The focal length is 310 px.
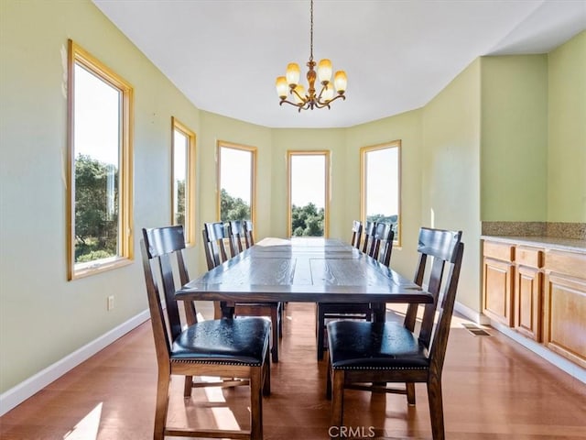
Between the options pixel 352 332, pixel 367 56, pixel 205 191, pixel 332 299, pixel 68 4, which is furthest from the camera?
pixel 205 191

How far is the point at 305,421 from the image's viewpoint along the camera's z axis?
1665 mm

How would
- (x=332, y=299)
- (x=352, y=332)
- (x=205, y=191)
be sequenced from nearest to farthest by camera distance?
(x=332, y=299) → (x=352, y=332) → (x=205, y=191)

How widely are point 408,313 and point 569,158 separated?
246cm

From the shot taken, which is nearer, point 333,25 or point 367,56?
point 333,25

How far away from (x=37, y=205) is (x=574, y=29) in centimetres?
436

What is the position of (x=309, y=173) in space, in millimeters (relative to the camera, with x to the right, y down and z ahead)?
(290, -837, 5676)

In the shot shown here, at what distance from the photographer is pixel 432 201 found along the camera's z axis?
4.34 metres

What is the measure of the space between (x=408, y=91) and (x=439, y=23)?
1.44 meters

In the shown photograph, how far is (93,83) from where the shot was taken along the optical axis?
258 centimetres

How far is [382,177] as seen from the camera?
5.29 meters

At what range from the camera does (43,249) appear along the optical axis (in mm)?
2002

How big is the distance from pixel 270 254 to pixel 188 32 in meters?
2.09

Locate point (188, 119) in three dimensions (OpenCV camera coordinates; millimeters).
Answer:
(-1464, -1400, 4379)

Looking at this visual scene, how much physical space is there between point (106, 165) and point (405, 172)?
4.02 metres

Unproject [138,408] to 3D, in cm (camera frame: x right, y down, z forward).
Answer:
(-87, 106, 177)

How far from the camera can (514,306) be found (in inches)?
106

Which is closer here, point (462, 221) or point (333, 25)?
point (333, 25)

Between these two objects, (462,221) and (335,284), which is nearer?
(335,284)

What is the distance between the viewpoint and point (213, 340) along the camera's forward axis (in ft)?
4.92

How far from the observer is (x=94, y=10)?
2439mm

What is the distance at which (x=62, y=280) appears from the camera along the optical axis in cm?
216

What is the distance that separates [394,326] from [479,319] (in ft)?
6.81
